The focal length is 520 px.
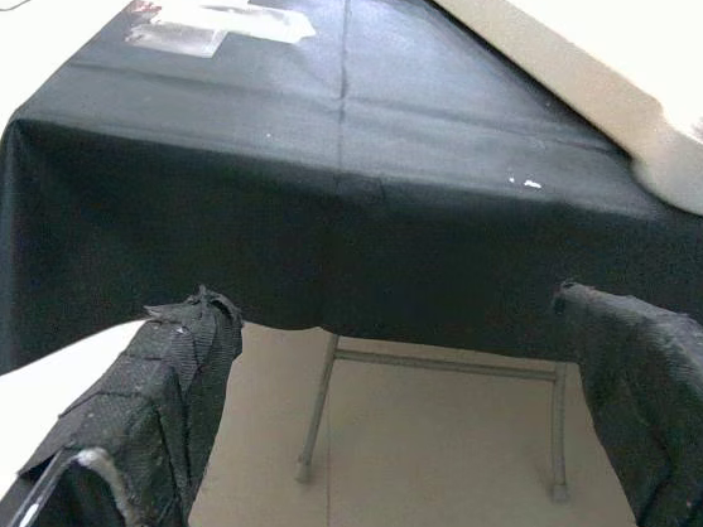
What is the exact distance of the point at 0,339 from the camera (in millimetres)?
270

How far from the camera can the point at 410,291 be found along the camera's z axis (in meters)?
0.286

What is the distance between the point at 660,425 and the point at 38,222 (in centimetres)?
28.5

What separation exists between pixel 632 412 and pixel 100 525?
0.075 m

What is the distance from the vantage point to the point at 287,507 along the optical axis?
77.9 centimetres

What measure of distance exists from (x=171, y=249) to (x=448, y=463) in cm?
71.5

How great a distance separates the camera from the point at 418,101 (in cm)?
31.8

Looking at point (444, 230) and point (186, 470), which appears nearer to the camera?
point (186, 470)

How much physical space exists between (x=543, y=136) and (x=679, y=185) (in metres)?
0.079

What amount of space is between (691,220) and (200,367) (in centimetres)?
27.4

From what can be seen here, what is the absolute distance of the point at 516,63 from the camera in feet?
1.248

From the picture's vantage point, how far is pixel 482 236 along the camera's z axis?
0.264 meters

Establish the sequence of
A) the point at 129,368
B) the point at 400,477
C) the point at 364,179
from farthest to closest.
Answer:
1. the point at 400,477
2. the point at 364,179
3. the point at 129,368

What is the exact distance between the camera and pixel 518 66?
1.261 feet

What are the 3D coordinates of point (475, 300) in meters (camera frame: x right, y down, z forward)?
(0.069, 0.021, 0.288)

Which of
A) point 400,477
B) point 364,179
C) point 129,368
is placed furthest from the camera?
point 400,477

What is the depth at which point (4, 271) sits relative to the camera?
0.261 metres

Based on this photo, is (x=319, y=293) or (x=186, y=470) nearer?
(x=186, y=470)

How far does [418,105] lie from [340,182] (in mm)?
94

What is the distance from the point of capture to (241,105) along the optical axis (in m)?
0.286

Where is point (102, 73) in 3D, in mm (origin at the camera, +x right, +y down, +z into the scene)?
(-136, -104, 287)

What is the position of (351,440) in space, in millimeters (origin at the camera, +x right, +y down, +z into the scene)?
(0, 292, 852)
